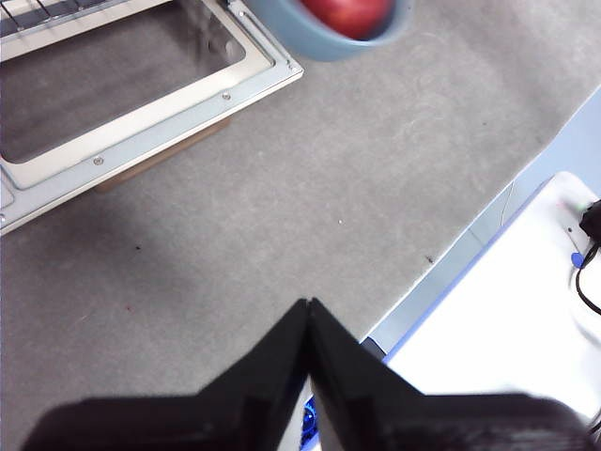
The blue bowl located at (299, 30): how far in front of the fingers, along the direction the hand points?
[A] 12 cm [B] 35 cm [C] 21 cm
=> C
Work out how much the end effector should move sideways and vertically to point at the blue bowl located at (299, 30).
[A] 1 cm to the left / 9 cm down [B] 1 cm to the left / 9 cm up
=> B
